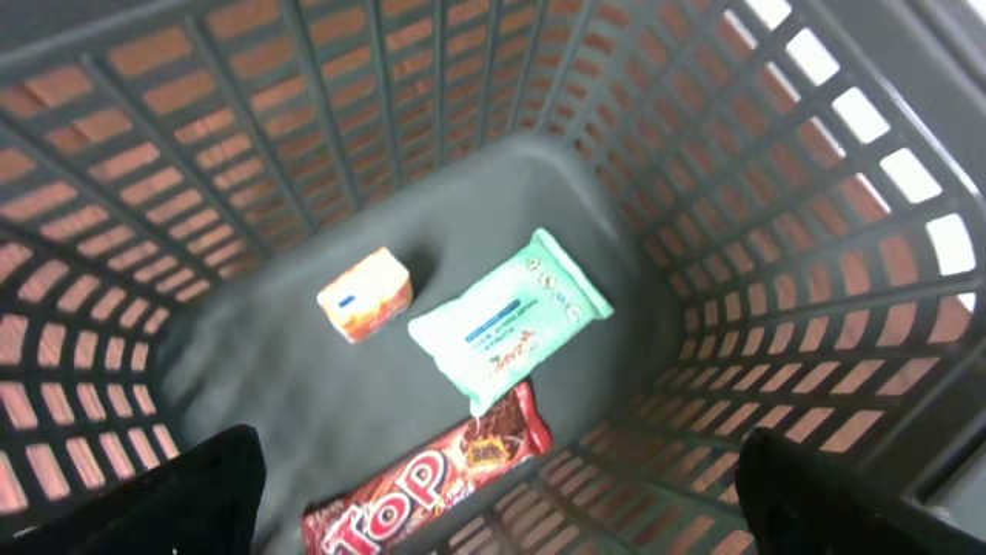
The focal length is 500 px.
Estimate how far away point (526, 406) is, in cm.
35.9
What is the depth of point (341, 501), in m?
0.325
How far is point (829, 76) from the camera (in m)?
0.221
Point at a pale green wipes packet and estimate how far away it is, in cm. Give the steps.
Position in the image: (507, 319)
Opposite edges: (442, 372), (577, 267)
Span in pixels = √((577 - 442)² + (372 - 267)²) = 171 px
Physical span ≈ 12.7 cm
Distance from the camera = focal length × physical span / span in pixels = 500 × 12.7 / 171 = 37.1 cm
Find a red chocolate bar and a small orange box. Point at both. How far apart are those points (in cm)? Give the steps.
Red chocolate bar: pixel (418, 501), depth ≈ 32.9 cm
Small orange box: pixel (364, 293), depth ≈ 30.8 cm
Offset in the image plane ≈ 14.1 cm
Depth offset = 32.9 - 30.8 = 2.1 cm
Total distance = √(offset in the image plane² + depth offset²) = √(14.1² + 2.1²) = 14.3 cm
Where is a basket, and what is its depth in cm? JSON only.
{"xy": [724, 201], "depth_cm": 30.9}
